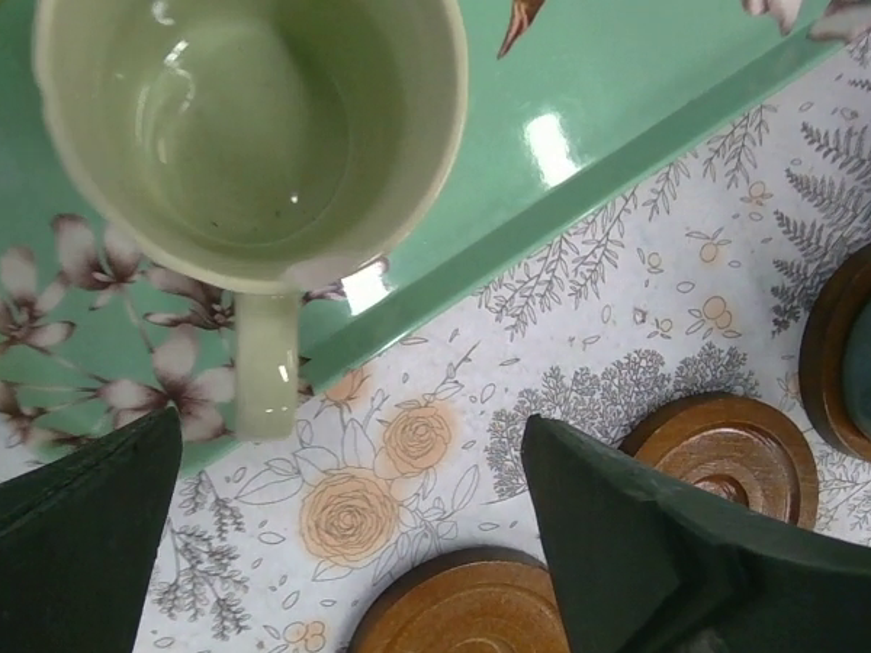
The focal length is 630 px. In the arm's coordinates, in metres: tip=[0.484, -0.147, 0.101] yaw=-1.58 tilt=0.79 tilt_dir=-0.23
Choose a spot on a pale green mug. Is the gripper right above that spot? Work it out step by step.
Pale green mug: pixel (251, 131)
Where the gripper would land: (312, 388)
Gap right in the image: about -0.019 m
Gap up in the image: about 0.086 m
Image right, in the arm's axes = (cos(yaw), sin(yaw)) = (cos(-1.58), sin(-1.58)) = (-0.009, -1.000)
Image up, in the arm's axes = (-sin(yaw), cos(yaw)) = (1.000, -0.009)
Move = gap right * image right + gap up * image up = -0.019 * (-0.009, -1.000) + 0.086 * (1.000, -0.009) = (0.086, 0.018) m
Target = tip + move = (0.484, -0.147) + (0.086, 0.018) = (0.570, -0.129) m
Distance to move = sqrt(0.086^2 + 0.018^2) = 0.088 m
Lined up (within 0.02 m)? 0.088 >= 0.02, so no
